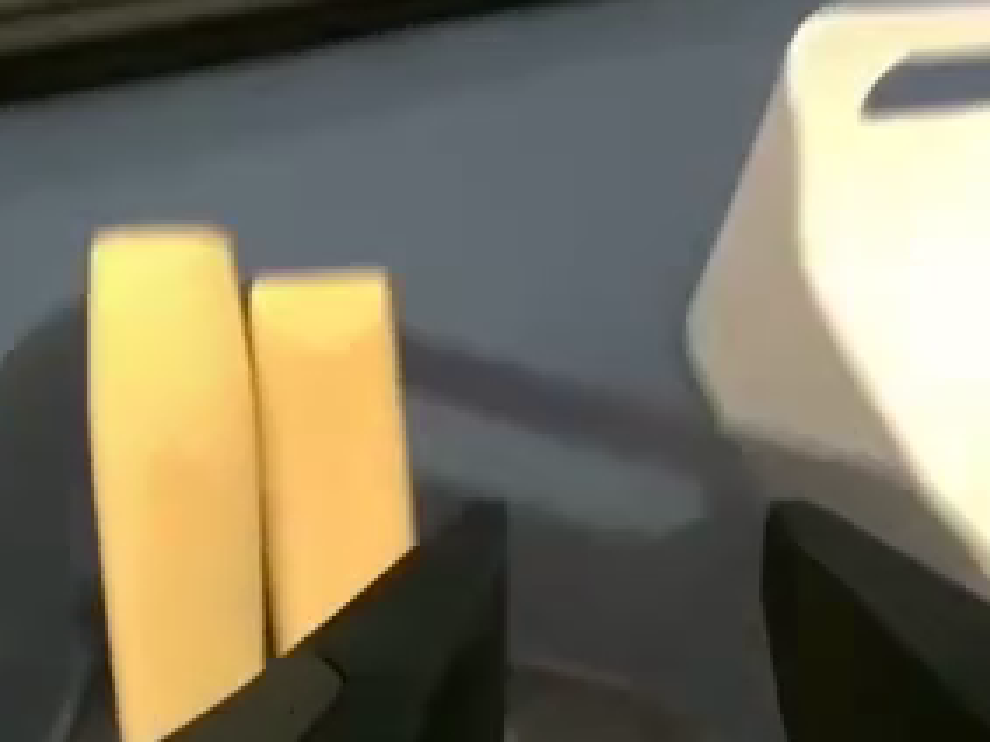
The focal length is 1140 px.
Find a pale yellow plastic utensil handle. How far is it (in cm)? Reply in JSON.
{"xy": [173, 369], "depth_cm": 13.5}
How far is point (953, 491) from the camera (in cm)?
26.4
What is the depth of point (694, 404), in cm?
26.4
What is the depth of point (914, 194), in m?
0.285
